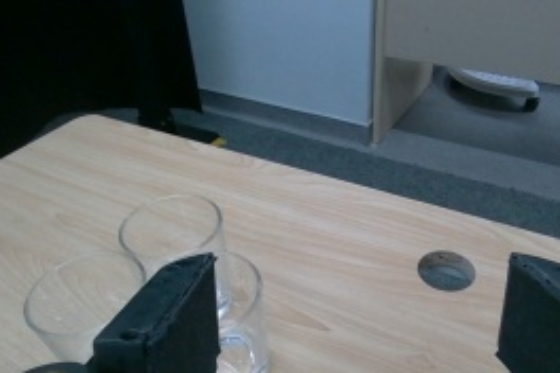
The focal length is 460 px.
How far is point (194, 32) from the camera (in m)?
1.731
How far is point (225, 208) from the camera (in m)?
0.480
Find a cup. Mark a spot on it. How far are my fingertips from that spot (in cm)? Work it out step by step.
Where the fingertips would meet: pixel (357, 281), depth ≈ 11.2 cm
Cup: pixel (83, 291), depth ≈ 31.6 cm
Ahead = object depth − fingertip depth = 31.6 − 11.2 = 20.4 cm
Right of the fingertips ≈ -17.2 cm
Down from the fingertips ≈ 1.9 cm
Straight-line distance = √(ahead² + right² + down²) = √(20.4² + (-17.2)² + 1.9²) = 26.8 cm
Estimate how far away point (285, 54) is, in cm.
161.5
